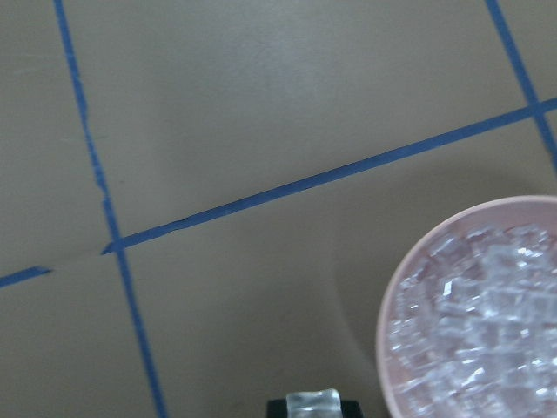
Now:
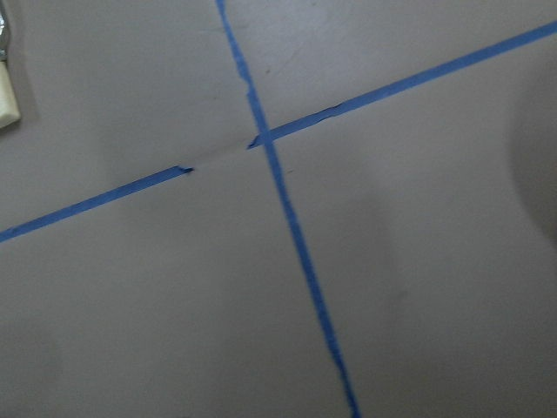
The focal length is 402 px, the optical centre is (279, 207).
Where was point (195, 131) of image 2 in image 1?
[54, 235]
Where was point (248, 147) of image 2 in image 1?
[101, 253]
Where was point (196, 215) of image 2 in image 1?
[51, 316]
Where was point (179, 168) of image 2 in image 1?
[38, 269]
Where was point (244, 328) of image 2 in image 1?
out of view
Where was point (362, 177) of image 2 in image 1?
[203, 288]
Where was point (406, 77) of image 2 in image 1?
[247, 196]
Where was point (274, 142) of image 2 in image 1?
[125, 250]
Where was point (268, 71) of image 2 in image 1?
[123, 182]
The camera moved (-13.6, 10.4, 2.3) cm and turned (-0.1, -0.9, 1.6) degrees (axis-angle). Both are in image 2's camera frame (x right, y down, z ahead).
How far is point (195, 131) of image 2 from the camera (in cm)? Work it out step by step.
In image 1: (54, 235)
Lens distortion: small
With the camera's turn undone = (54, 235) rotated by (0.1, 0.9, -1.6) degrees = (63, 240)
Shift in x = 63 - 195 = -132 px
Pixels from centre = 63 - 279 = -216 px
Depth = (focal length * move right - pixels from centre * move ahead) / shift = (402 * (-13.6) - (-216) * 2.3) / (-132) = (-5467.2 - (-496.8)) / (-132) = -4970.4 / (-132) = 37.7 cm
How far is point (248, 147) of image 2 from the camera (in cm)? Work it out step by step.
In image 1: (101, 253)
Lens distortion: small
With the camera's turn undone = (101, 253) rotated by (0.1, 0.9, -1.6) degrees = (110, 257)
Shift in x = 110 - 248 = -138 px
Pixels from centre = 110 - 279 = -169 px
Depth = (focal length * move right - pixels from centre * move ahead) / shift = (402 * (-13.6) - (-169) * 2.3) / (-138) = (-5467.2 - (-388.7)) / (-138) = -5078.5 / (-138) = 36.8 cm
